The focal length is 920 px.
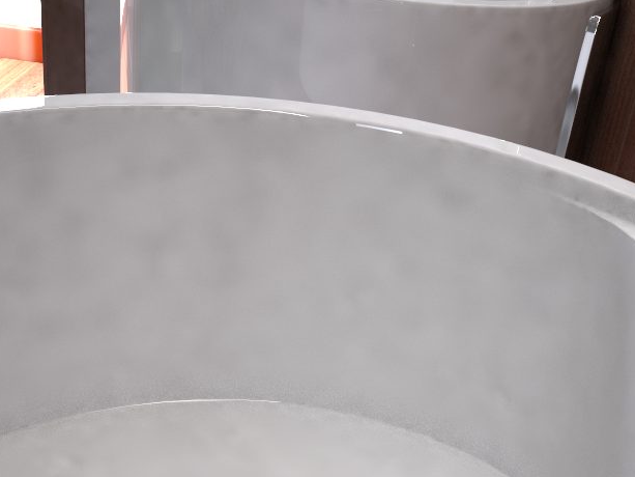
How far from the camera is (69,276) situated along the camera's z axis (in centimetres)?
40

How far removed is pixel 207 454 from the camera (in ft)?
1.40

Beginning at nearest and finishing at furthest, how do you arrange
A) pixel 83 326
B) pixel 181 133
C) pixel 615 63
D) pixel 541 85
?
pixel 181 133 < pixel 83 326 < pixel 541 85 < pixel 615 63

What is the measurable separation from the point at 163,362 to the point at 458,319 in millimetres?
143

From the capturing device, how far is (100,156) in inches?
15.1

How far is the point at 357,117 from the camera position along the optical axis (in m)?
0.40

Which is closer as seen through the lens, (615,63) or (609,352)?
(609,352)

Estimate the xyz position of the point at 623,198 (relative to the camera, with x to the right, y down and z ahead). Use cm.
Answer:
(12, -2, 35)

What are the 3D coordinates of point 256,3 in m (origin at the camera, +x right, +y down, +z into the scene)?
(-0.04, -0.16, 0.62)

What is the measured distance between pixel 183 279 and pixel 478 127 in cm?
31

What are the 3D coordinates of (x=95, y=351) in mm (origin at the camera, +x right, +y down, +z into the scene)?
(-102, 52, 429)

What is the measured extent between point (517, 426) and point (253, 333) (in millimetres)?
132

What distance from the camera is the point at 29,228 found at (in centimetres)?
39

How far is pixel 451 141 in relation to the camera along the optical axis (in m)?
0.38

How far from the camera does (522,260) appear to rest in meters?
0.39

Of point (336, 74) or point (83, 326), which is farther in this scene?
point (336, 74)

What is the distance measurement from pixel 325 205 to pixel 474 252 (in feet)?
0.23

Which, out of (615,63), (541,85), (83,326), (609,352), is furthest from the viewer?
(615,63)

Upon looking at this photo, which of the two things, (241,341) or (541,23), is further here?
(541,23)

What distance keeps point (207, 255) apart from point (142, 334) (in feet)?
0.17

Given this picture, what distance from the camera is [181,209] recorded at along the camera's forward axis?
408 millimetres

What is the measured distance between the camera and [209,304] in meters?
0.43

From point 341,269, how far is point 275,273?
31 mm
